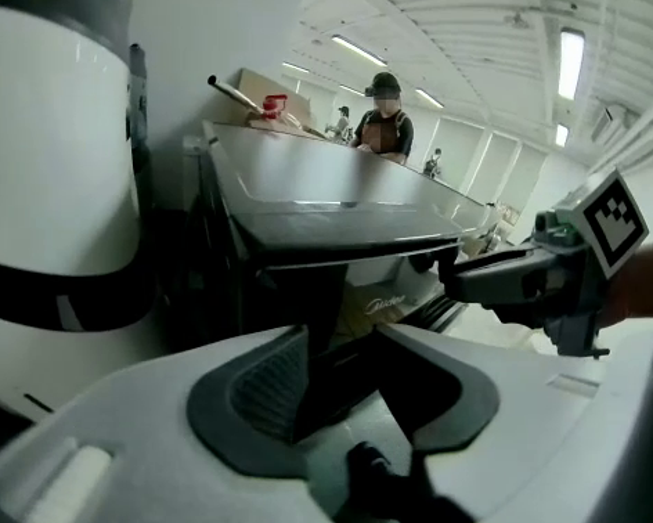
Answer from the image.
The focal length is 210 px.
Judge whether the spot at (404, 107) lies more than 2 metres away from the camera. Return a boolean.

True

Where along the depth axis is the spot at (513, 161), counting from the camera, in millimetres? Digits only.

3661

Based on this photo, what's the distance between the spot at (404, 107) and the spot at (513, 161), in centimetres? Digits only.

333.3

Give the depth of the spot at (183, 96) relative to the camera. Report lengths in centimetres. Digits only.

86.3

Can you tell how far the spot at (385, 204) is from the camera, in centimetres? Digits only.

20.0

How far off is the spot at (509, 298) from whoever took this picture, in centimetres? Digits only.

13.2

